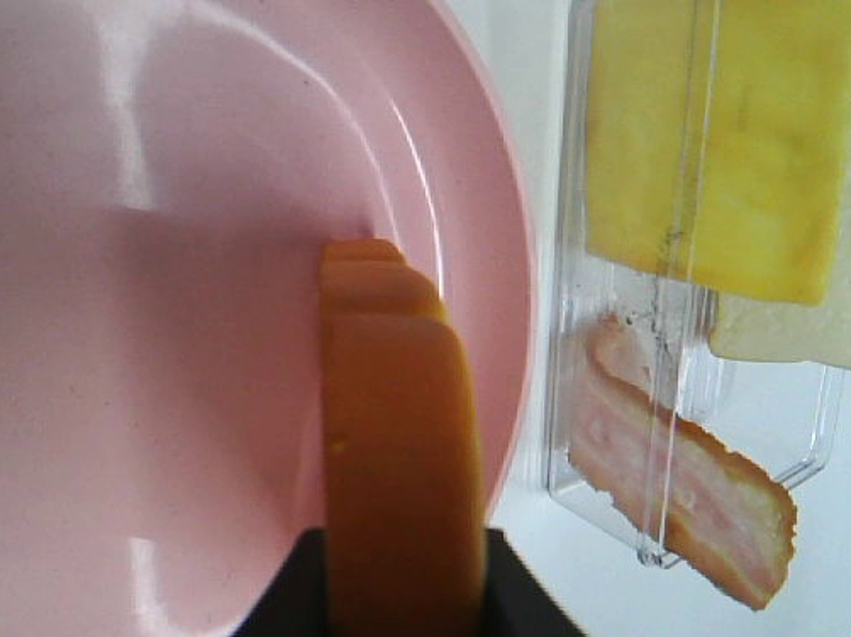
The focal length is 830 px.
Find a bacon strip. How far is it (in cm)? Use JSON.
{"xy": [731, 517], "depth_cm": 24.8}
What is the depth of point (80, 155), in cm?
16.8
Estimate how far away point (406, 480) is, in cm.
9.4
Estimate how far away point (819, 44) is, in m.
0.207
